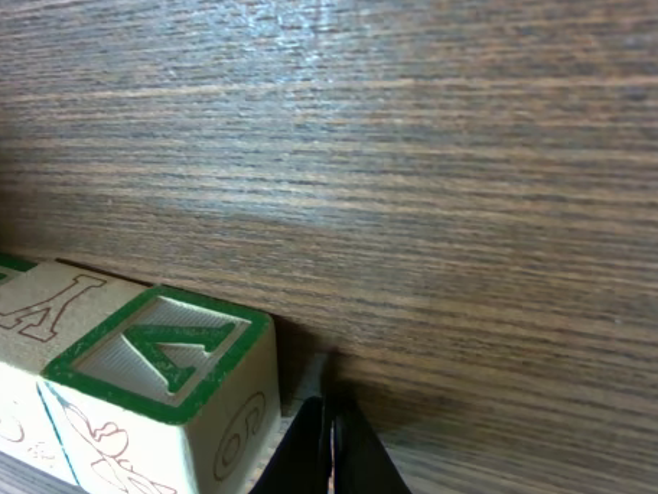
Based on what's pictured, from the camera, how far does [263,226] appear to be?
83mm

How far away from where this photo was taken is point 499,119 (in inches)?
2.38

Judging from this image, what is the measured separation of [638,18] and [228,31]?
52 millimetres

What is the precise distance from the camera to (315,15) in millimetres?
63

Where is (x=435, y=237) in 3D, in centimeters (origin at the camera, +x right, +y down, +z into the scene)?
(1.6, -0.1, 7.1)

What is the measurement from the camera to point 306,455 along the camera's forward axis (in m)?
0.068

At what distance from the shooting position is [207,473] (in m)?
0.076

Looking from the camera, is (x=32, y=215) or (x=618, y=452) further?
(x=32, y=215)

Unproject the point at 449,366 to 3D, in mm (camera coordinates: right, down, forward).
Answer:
(21, 21, 81)

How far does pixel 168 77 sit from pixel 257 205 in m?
0.025

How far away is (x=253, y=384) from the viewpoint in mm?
86

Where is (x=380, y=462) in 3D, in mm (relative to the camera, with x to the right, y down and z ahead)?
(7, 30, 66)

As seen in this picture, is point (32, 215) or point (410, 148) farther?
point (32, 215)

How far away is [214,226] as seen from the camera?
0.087m

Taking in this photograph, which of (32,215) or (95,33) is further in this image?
(32,215)

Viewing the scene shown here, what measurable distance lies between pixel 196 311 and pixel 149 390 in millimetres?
21

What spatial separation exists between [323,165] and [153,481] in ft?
0.194

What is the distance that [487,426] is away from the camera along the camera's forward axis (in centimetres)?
8.5

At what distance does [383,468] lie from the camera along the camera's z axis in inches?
2.51

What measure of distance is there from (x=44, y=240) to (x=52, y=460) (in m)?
0.049
